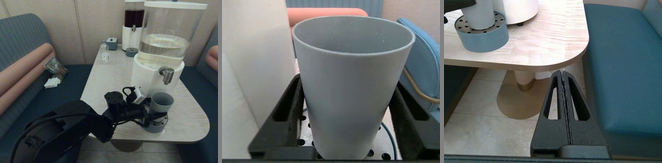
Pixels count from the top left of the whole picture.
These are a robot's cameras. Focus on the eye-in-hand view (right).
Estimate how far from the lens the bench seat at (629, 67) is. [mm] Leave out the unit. 796
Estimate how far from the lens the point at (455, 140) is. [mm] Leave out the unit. 905
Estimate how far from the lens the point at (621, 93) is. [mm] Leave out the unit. 680
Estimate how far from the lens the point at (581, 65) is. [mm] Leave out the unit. 1375
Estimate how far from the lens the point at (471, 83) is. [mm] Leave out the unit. 1207
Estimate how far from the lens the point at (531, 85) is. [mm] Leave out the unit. 1184
